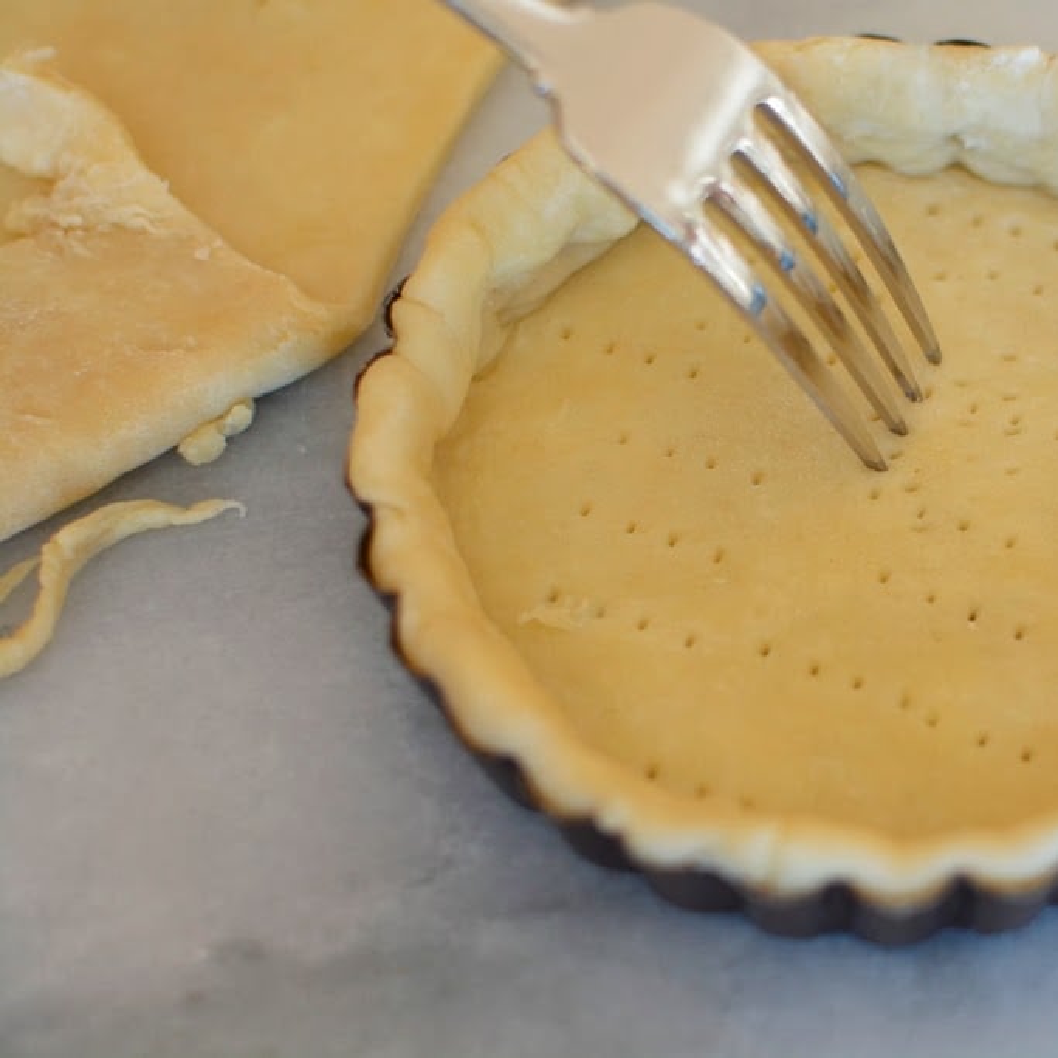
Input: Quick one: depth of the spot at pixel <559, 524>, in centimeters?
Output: About 28.0 centimeters
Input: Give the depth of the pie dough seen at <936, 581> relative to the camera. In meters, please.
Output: About 0.272 meters
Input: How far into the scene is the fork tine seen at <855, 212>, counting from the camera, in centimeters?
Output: About 26.7 centimeters
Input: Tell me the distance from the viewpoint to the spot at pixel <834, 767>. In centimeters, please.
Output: About 25.8 centimeters
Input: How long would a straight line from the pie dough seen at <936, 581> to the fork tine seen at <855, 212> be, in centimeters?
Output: About 4.6 centimeters
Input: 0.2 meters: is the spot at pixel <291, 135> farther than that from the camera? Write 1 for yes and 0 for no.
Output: 1
